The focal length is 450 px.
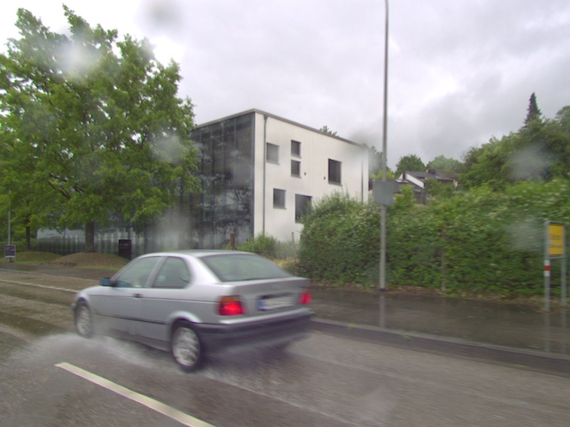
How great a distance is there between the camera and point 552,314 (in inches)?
380

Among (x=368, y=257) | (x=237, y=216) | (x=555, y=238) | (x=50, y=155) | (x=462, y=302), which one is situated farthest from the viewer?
(x=237, y=216)

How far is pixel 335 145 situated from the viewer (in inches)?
1491

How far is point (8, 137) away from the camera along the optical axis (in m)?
25.1

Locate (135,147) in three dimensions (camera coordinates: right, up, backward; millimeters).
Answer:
(-9486, 4033, -29009)

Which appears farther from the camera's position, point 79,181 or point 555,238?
point 79,181

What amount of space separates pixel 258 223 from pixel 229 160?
16.8 ft

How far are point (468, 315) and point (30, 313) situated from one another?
10263mm

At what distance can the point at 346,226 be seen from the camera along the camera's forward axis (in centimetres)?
1370

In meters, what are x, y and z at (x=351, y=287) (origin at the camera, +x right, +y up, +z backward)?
(0.68, -0.73, -4.57)

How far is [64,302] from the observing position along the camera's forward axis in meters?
11.9

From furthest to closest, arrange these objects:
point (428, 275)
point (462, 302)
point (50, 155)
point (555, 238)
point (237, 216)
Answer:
point (237, 216), point (50, 155), point (428, 275), point (462, 302), point (555, 238)

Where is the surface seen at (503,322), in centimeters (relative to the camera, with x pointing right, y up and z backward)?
(499, -243, -1024)

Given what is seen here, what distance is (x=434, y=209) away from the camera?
1235cm

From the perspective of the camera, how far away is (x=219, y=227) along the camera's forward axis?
32483 mm

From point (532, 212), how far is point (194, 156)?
2310 centimetres

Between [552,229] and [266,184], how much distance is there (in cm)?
2296

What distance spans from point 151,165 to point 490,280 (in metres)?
21.3

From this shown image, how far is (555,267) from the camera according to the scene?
954 centimetres

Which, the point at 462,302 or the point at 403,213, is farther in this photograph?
the point at 403,213

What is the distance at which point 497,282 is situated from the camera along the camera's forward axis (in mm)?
10532

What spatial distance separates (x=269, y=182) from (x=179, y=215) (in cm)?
884
